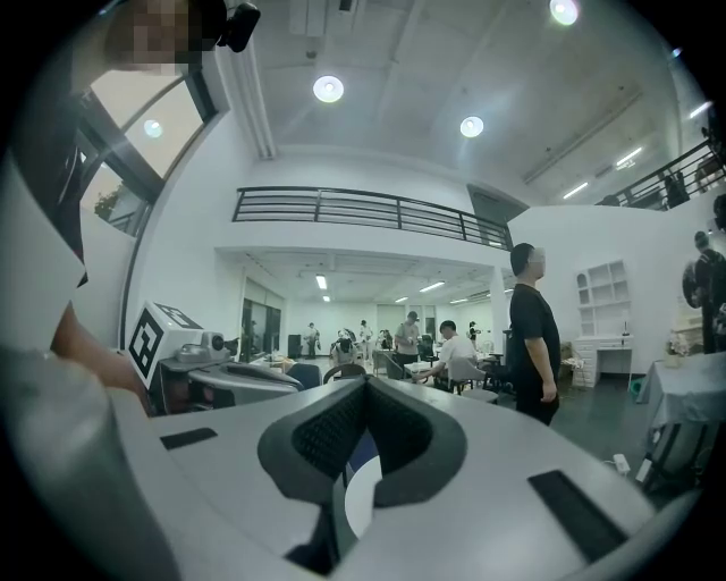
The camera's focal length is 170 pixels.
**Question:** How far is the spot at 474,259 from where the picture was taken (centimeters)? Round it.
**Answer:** 332 cm

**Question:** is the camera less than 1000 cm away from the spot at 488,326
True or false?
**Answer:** True

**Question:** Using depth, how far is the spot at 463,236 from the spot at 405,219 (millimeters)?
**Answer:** 1533 mm

